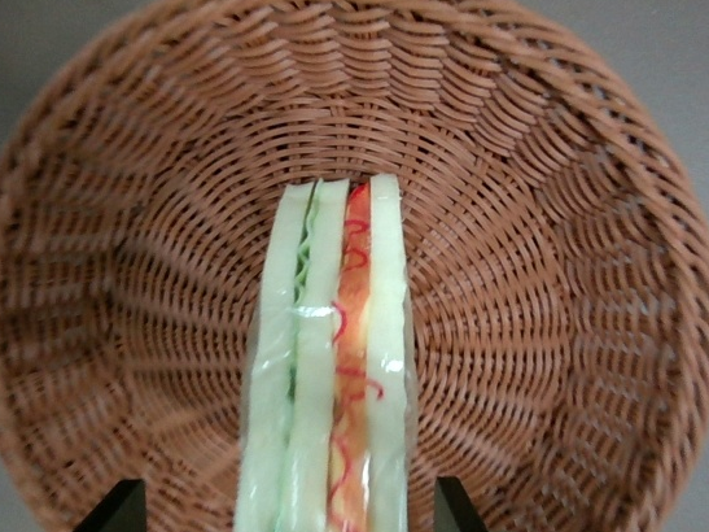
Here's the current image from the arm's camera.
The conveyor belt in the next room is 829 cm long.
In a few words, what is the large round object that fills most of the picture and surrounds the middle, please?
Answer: A brown wicker basket
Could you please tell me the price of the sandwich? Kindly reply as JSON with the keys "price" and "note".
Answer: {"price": null, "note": "The price can't be told from the photo."}
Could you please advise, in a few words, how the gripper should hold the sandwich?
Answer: Gently, without squashing it
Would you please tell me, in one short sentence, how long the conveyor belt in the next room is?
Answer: The conveyor belt in the next room is 829 cm long.
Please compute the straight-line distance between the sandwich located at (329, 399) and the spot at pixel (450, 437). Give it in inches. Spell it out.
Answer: Four inches
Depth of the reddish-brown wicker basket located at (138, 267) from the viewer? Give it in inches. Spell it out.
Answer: Nine inches
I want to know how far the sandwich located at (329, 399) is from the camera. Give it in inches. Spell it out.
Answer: Six inches
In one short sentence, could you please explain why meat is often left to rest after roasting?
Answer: Resting helps the meat keep its juices when it is cut.
